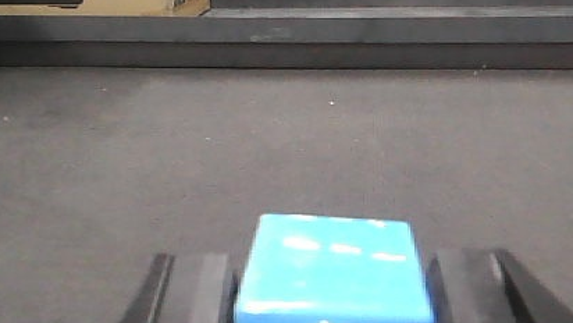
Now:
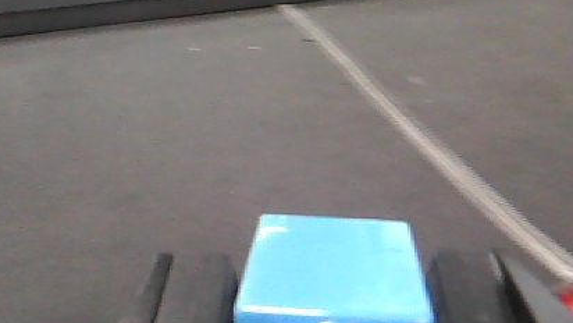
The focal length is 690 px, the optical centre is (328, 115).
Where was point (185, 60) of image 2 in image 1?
[565, 128]
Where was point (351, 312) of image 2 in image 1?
moved
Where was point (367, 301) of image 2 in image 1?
moved
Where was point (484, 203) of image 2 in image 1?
out of view
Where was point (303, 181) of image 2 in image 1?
out of view
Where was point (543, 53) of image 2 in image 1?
out of view
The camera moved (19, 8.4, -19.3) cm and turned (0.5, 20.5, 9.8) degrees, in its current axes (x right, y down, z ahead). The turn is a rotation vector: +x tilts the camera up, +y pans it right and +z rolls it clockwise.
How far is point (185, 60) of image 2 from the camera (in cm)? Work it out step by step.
Match in image 1: (565, 128)
Lens distortion: small
Corrected for the turn = (565, 128) rotated by (-0.5, -20.5, -9.8) degrees = (310, 115)
Parallax in x = 310 - 185 = 125 px
Pixels from centre = 310 - 328 = -18 px
Depth = (focal length * move right - pixels from centre * move ahead) / parallax = (690 * 19 - (-18) * (-19.3)) / 125 = (13110 - 347.4) / 125 = 12762.6 / 125 = 102.1 cm
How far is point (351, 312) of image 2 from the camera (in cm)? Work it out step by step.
Match in image 1: it moved, so can't triangulate
Depth: about 10.1 cm
